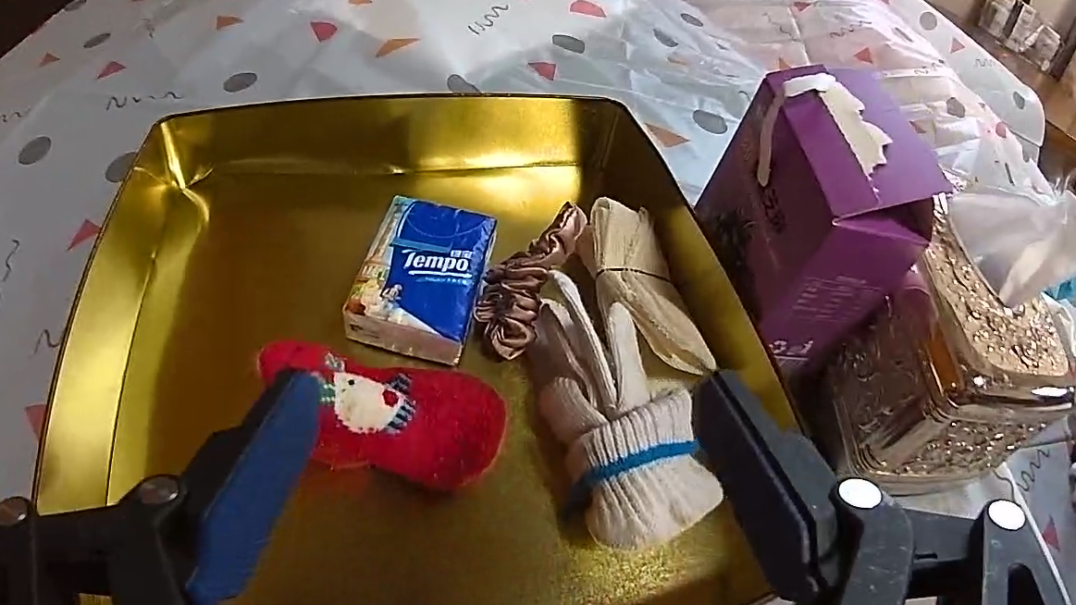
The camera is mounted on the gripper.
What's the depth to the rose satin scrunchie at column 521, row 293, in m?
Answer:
It's roughly 0.243 metres from the lens.
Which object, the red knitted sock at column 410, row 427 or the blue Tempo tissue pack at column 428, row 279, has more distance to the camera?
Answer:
I think the blue Tempo tissue pack.
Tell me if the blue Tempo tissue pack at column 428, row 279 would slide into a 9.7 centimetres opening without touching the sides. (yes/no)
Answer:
Yes
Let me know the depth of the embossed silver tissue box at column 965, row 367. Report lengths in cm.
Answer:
About 16.6 centimetres.
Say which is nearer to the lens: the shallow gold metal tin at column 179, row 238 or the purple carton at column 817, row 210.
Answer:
I'd say the purple carton.
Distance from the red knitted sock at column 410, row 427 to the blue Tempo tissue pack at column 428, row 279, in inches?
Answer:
Somewhere around 2.7 inches.
